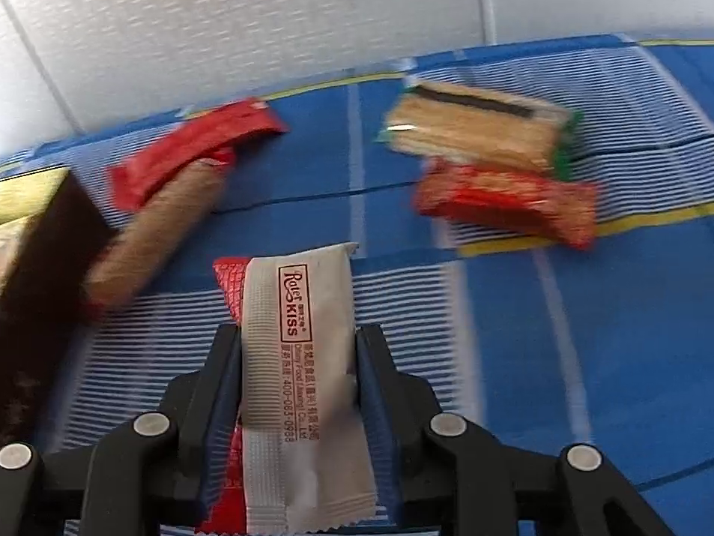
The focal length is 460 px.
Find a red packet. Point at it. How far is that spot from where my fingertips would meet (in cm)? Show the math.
Where the fingertips would meet: at (301, 335), depth ≈ 12.9 cm
Red packet: at (143, 172), depth ≈ 25.6 cm
Forward = object depth - fingertip depth = 25.6 - 12.9 = 12.7 cm
Right of the fingertips ≈ -9.0 cm
Down from the fingertips ≈ -5.7 cm
Distance = √(forward² + right² + down²) = √(12.7² + (-9.0)² + (-5.7)²) = 16.6 cm
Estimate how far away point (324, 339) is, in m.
0.103
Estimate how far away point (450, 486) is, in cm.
6.0
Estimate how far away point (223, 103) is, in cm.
32.6
